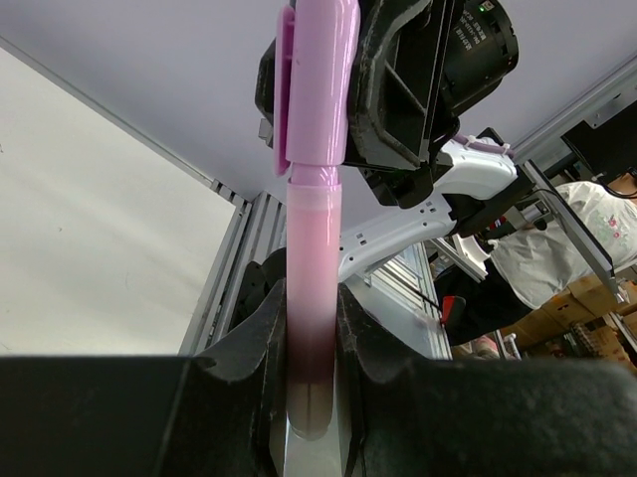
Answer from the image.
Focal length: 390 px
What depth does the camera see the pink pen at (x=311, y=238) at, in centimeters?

It's about 9.8 centimeters away.

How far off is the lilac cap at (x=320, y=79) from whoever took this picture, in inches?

Maybe 3.4 inches.

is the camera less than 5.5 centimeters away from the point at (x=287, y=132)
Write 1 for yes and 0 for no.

0

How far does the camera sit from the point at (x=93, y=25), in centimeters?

I'd say 62.1 centimeters.

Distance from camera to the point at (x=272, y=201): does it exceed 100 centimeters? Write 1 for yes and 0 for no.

0

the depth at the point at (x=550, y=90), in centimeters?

Its depth is about 65.8 centimeters.

